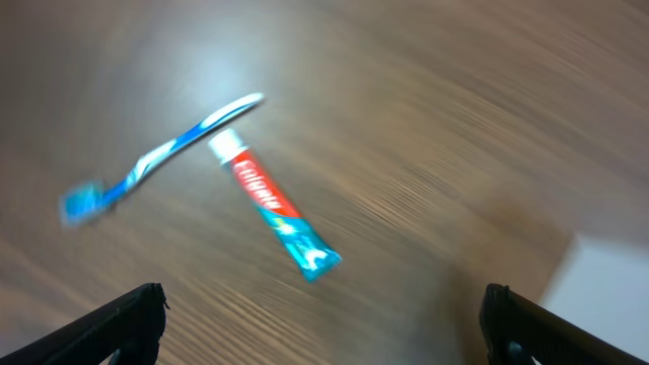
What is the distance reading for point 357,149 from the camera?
29.1 cm

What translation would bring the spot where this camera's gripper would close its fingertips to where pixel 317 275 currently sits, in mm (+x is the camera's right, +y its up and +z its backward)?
(-5, -47, -195)

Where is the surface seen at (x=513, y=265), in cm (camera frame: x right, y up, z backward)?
(17.3, -7.5, -30.0)

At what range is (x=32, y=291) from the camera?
280 millimetres

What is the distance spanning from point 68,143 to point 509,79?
1.289 feet

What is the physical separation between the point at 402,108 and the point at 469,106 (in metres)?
0.061

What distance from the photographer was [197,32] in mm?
283

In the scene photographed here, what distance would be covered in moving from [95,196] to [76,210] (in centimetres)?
2.1

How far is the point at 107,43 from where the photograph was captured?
280mm

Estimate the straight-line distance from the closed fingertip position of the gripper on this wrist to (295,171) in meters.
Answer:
0.200

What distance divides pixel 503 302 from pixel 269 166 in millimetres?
229

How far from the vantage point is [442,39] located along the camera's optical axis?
0.294 meters

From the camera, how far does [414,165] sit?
0.964 feet

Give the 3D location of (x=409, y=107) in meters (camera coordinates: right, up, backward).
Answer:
(0.075, 0.067, -0.293)

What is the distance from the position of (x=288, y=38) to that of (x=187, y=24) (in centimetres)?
8.8

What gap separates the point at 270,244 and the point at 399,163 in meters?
0.134

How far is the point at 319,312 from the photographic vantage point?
292 millimetres

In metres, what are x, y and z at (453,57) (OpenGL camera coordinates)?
(0.116, 0.114, -0.295)

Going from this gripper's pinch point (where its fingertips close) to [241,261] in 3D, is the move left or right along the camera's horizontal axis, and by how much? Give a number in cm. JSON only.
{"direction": "left", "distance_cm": 7.2}

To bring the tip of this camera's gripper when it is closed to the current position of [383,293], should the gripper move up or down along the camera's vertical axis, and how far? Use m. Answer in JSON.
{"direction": "down", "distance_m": 0.065}

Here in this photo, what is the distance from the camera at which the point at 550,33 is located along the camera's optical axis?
0.979 feet

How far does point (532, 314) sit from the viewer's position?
7.3cm
